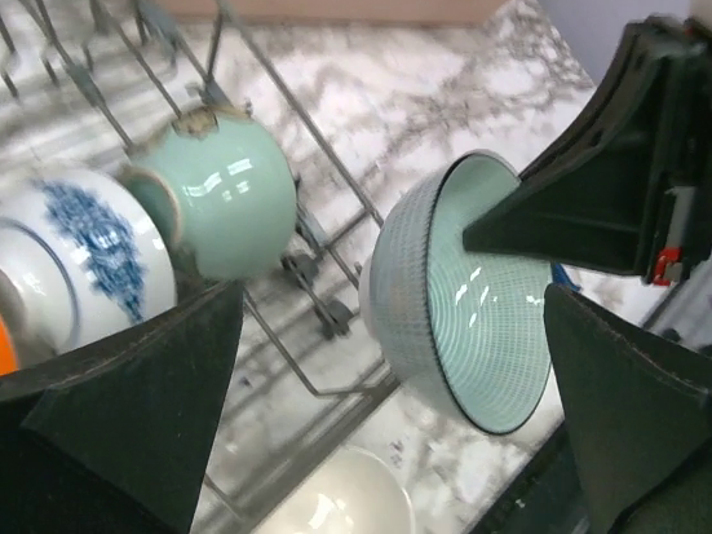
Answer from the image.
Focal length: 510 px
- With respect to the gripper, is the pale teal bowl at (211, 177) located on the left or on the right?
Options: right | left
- left
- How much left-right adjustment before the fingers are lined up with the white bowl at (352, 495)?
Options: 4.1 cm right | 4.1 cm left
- 4.1 cm left
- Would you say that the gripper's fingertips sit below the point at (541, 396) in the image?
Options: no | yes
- no
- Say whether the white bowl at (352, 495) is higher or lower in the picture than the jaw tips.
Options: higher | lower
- lower
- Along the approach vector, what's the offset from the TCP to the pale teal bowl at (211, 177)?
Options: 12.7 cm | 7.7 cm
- 12.7 cm
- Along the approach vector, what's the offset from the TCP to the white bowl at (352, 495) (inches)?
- 0.3 in
